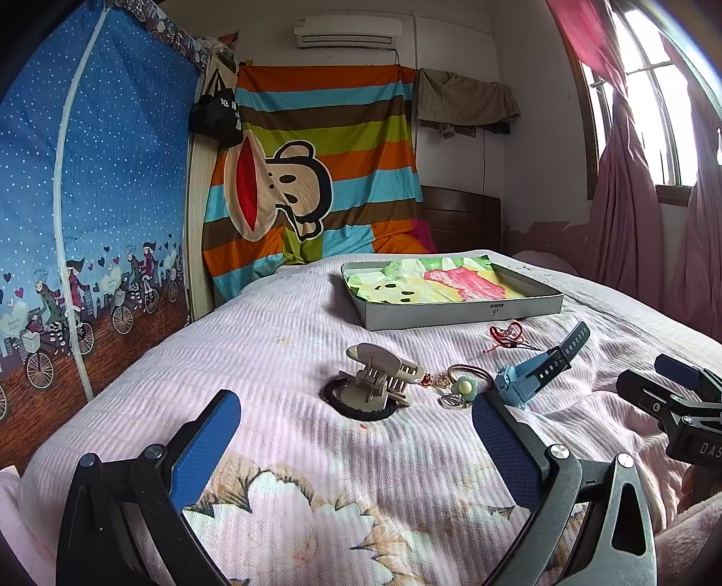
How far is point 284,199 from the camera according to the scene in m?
1.435

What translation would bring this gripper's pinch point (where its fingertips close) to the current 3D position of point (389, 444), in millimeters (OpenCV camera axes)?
(19, 40, 16)

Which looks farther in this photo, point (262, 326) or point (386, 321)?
point (386, 321)

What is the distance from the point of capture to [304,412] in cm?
16.1

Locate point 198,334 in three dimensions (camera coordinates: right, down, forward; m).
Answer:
(-0.145, 0.018, 0.225)

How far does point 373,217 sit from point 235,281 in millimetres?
858

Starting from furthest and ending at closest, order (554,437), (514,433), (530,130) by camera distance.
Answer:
(530,130), (554,437), (514,433)

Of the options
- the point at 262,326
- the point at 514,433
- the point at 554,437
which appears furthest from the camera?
the point at 262,326

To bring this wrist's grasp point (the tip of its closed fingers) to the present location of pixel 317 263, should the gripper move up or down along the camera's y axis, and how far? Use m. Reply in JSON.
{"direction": "up", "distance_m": 0.150}

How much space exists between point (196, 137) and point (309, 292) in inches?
51.96

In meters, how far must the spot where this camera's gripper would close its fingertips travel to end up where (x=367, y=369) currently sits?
0.064

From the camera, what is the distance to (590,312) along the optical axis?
1.158ft

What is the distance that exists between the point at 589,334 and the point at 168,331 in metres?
1.267

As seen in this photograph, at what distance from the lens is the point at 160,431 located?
10.8 cm

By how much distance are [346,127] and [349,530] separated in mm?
1954

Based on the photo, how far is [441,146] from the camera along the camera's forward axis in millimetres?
1661

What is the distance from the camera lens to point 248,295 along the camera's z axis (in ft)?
1.108

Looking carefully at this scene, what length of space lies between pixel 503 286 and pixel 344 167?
1.414 m

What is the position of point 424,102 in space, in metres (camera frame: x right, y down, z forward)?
(0.471, -1.477, 1.473)

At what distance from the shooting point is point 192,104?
0.865 meters

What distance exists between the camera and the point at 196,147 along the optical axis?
1.047 metres

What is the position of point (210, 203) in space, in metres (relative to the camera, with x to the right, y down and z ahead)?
(-0.810, -0.613, 1.296)

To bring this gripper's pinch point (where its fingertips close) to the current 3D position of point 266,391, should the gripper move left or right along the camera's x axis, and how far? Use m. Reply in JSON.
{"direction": "left", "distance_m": 0.057}

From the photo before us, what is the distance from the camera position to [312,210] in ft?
5.057

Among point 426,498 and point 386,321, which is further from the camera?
point 386,321

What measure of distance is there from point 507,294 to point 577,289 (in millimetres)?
185
